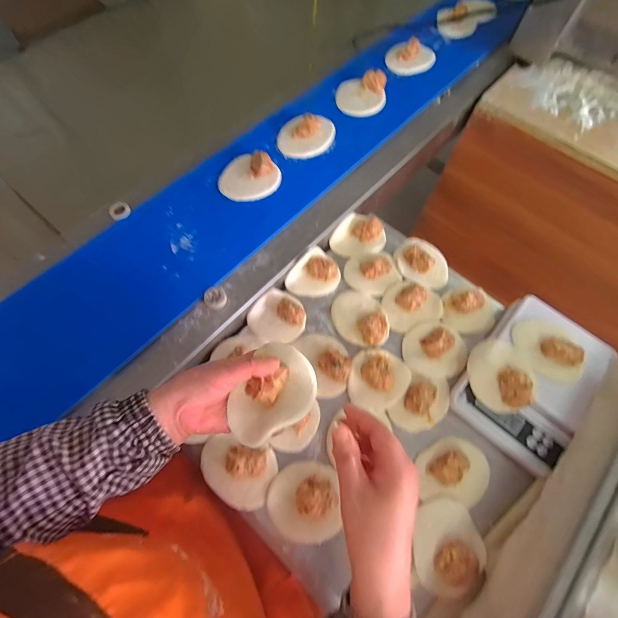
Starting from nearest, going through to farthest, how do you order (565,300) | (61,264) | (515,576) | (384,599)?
(384,599) → (515,576) → (61,264) → (565,300)

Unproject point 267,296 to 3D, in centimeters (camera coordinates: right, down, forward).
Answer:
(-6.3, -2.0, 51.8)

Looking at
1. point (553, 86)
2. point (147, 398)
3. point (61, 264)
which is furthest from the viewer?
point (553, 86)

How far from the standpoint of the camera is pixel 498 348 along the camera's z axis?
481mm

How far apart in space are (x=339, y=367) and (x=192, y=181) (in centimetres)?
38.8

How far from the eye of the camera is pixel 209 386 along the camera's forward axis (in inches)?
12.44

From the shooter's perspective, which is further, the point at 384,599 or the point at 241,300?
the point at 241,300

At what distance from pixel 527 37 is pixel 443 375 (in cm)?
75.7

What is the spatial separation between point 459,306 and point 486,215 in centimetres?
51.5

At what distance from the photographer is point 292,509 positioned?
418 mm

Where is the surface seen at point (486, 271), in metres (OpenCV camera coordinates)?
(0.509, -0.109, 0.970)

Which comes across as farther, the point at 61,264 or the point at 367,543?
the point at 61,264

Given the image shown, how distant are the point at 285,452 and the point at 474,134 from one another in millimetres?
803

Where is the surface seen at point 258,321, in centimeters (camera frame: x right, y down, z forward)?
(-7.7, 1.9, 51.8)

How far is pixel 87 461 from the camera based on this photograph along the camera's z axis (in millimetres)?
277

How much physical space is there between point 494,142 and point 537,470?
697 millimetres

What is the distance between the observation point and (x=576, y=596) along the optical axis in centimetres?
31.6

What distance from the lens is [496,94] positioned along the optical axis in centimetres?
73.3

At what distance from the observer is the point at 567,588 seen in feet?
1.053

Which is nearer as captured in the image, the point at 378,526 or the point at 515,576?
the point at 378,526

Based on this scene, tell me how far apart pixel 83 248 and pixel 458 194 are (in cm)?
87.6

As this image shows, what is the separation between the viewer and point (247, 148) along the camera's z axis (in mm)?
613

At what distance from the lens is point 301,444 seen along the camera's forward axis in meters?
0.452
